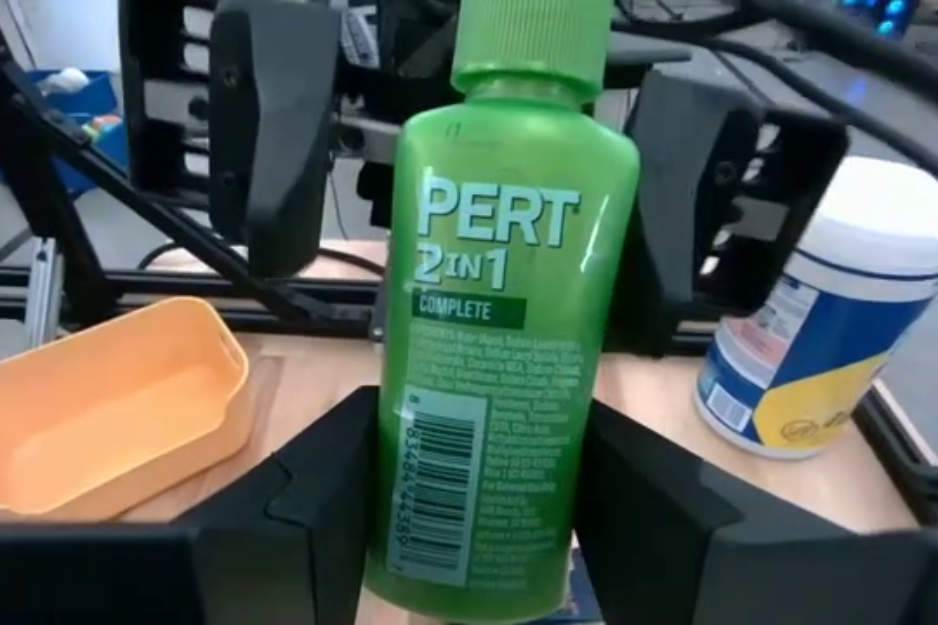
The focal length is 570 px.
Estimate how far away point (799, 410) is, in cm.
40.7
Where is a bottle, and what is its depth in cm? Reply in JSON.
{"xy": [516, 174], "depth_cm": 7.7}
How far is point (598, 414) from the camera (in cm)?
9.1
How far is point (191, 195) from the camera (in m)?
0.158
